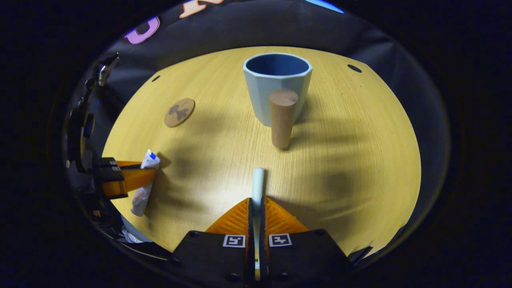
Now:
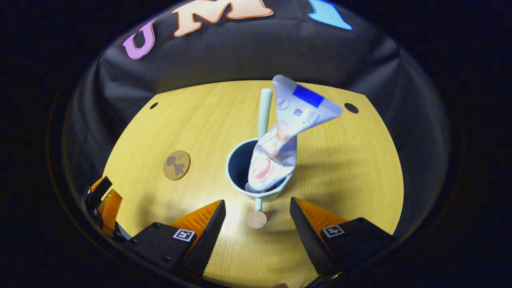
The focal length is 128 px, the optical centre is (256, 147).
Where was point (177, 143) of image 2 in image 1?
[180, 95]
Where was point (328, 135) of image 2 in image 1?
[336, 82]
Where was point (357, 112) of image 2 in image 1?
[360, 72]
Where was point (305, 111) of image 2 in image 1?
moved
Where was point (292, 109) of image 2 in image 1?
moved
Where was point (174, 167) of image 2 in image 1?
[176, 114]
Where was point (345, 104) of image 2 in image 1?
[348, 65]
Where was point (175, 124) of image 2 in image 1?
[179, 85]
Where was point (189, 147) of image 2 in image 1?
[193, 94]
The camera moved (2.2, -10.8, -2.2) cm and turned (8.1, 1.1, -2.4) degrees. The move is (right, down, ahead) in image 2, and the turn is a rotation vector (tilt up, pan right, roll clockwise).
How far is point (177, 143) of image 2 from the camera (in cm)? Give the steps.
Match in image 1: (180, 95)
Lens distortion: too large to triangulate
Estimated depth ≈ 31.5 cm
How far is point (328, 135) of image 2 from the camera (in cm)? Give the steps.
Match in image 1: (336, 82)
Lens distortion: too large to triangulate
Estimated depth ≈ 27.9 cm
